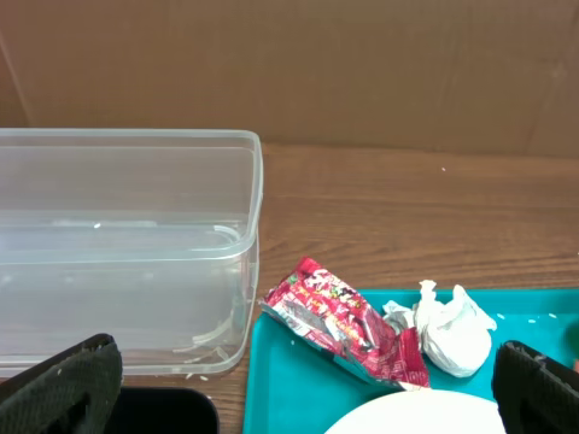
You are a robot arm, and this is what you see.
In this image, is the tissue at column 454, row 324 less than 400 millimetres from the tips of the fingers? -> yes
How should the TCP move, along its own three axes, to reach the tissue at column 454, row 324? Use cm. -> The fingertips will meet the tissue at column 454, row 324 after a gripper-frame move of 10.5 centimetres to the right, 12.0 centimetres down and 14.8 centimetres forward.
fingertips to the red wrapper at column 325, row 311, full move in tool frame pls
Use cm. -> The TCP reaches the red wrapper at column 325, row 311 after a tool-frame translation of 1.2 centimetres to the right, 11.8 centimetres down and 16.0 centimetres forward.
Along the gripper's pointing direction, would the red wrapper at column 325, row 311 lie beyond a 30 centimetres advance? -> no
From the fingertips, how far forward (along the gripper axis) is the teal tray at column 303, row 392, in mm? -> Around 113 millimetres to go.
